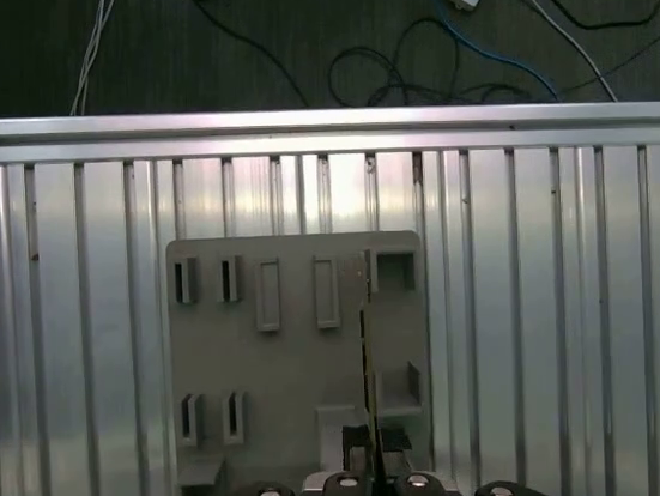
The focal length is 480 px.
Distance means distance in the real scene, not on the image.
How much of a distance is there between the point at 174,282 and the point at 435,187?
225 millimetres

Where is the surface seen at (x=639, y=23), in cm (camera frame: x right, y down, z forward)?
(84.7, -61.6, 128.8)

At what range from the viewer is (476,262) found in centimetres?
40.0

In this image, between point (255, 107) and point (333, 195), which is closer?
point (333, 195)

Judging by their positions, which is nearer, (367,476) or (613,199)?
(367,476)

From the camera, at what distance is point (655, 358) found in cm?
40.1

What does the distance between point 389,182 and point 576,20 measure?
121.6 cm

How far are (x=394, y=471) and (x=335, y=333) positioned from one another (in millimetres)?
264

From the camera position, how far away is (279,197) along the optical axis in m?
0.400

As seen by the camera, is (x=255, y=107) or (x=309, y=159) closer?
(x=309, y=159)

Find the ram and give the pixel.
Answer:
[365,345]

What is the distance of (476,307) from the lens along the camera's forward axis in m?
0.399

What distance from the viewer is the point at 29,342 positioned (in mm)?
387

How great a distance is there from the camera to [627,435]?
1.302ft

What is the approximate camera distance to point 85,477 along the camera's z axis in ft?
1.261

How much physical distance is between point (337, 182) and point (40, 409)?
1.005ft

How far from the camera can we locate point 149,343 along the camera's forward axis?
391 millimetres

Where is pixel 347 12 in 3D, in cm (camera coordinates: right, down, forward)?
(4.7, -61.4, 125.6)

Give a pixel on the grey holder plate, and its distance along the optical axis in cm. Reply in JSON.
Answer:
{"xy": [286, 369], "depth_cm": 38.5}
